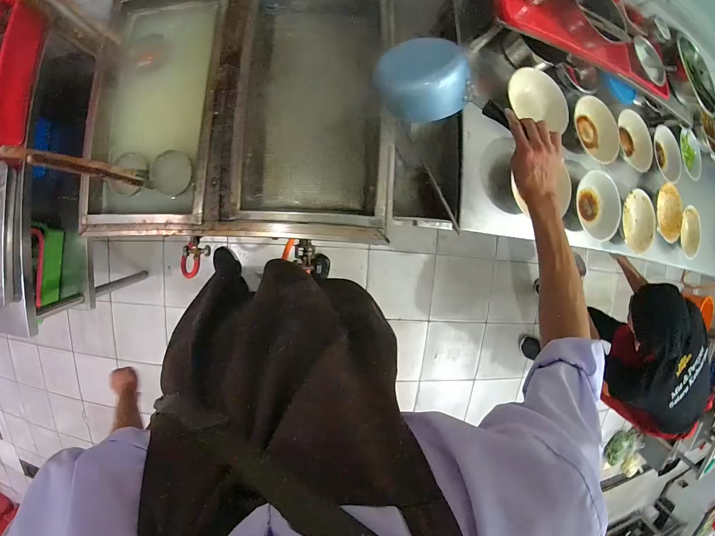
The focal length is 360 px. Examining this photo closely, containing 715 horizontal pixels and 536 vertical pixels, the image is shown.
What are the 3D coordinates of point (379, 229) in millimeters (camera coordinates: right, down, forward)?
(41, -73, 674)

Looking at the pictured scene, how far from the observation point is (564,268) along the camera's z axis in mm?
453

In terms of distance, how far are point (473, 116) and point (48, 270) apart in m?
1.152

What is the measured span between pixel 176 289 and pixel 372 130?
3.848 ft

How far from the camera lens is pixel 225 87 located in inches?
23.10

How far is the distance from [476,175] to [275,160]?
16.45 inches

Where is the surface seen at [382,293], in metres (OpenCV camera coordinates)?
(0.104, 0.106, 1.491)

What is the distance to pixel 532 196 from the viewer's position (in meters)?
0.495

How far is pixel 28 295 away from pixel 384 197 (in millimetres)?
850

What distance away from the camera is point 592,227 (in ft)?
2.288

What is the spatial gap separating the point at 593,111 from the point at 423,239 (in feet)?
3.006

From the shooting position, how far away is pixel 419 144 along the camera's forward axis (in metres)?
0.741

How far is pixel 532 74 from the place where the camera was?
60.2 cm

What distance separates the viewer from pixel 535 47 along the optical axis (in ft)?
1.845

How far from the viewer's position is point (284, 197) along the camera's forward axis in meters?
0.747

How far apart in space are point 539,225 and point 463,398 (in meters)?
1.368

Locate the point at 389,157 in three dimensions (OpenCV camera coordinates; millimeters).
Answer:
(64, -209, 655)

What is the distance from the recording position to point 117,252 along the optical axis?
1314mm
